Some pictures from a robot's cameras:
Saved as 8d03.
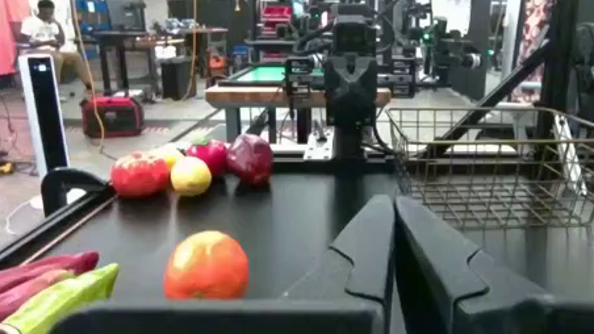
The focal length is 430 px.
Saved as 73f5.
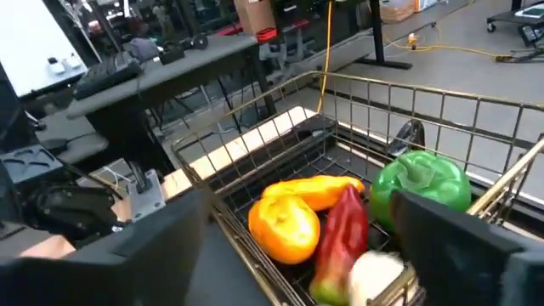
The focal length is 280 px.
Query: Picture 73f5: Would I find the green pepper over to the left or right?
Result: Right
